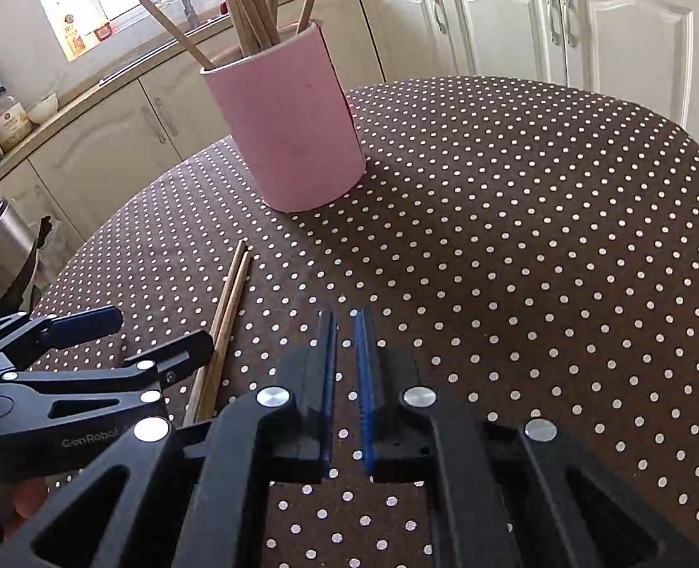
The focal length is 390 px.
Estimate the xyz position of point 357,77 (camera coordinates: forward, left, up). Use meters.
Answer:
(1.373, -0.032, 0.799)

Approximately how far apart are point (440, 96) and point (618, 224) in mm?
202

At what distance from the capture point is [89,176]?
38.03 inches

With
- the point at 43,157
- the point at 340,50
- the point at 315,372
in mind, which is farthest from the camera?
the point at 340,50

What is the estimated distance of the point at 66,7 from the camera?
983 millimetres

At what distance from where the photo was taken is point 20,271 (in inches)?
22.27

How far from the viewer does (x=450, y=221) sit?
0.207 metres

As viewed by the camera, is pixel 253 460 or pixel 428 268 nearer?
pixel 253 460

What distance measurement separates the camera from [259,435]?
0.073m

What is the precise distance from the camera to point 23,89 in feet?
3.292

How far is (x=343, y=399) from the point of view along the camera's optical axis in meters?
0.160

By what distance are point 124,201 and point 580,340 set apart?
1.272 meters

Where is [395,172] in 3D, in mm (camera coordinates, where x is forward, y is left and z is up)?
(255, -31, 75)

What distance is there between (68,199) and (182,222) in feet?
3.258

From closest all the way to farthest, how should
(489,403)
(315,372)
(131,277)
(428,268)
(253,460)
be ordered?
(253,460)
(315,372)
(489,403)
(428,268)
(131,277)

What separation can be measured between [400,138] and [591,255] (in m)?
0.173

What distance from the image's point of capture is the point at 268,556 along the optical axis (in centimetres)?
12.0

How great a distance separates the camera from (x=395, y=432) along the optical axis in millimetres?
80

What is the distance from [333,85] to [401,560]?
0.242 metres

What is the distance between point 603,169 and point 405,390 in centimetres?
19.2

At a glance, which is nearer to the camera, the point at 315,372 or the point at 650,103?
the point at 315,372

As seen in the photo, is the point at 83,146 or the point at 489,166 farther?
the point at 83,146

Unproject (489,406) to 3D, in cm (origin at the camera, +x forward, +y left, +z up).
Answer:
(13.7, -5.2, -4.8)
